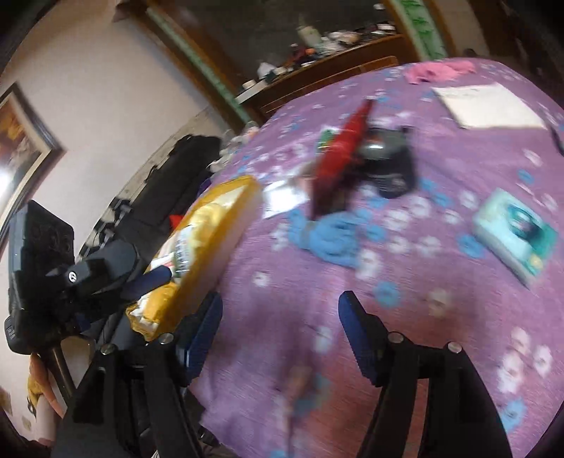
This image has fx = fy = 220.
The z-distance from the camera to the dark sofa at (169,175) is 125.9 centimetres.
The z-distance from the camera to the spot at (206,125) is 166.8 centimetres.
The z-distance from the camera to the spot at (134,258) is 8.9 centimetres.
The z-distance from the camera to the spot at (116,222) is 108.9 centimetres.
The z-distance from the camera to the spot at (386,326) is 13.6 centimetres.
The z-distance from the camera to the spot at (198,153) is 137.9 centimetres.
